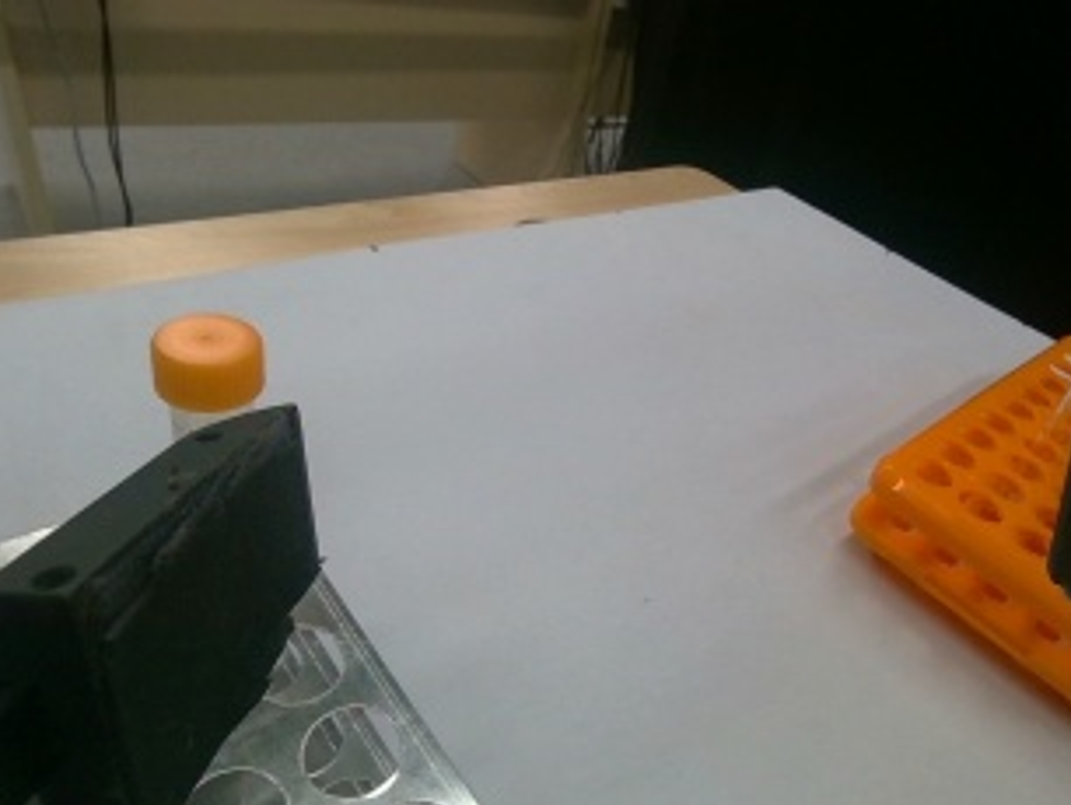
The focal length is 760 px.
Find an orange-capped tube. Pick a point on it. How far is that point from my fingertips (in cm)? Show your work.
Where the fingertips would meet: pixel (668, 433), depth ≈ 11.2 cm
Orange-capped tube: pixel (208, 372), depth ≈ 14.9 cm
Forward = object depth - fingertip depth = 14.9 - 11.2 = 3.7 cm
Right of the fingertips ≈ -8.7 cm
Down from the fingertips ≈ -1.1 cm
Distance = √(forward² + right² + down²) = √(3.7² + (-8.7)² + (-1.1)²) = 9.5 cm
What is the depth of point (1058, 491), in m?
0.312
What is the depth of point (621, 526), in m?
0.317
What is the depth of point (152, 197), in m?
1.769
